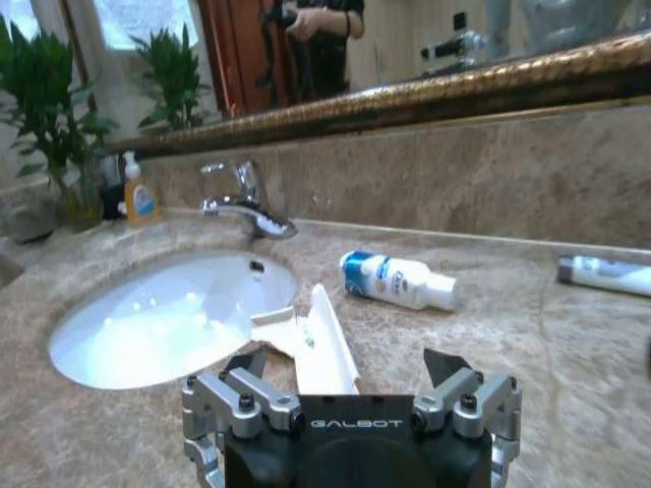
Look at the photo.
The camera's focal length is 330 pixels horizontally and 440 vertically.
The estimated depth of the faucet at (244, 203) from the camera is 63.5 cm.
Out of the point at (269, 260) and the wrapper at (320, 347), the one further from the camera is the point at (269, 260).
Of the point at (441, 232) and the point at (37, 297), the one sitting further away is the point at (37, 297).
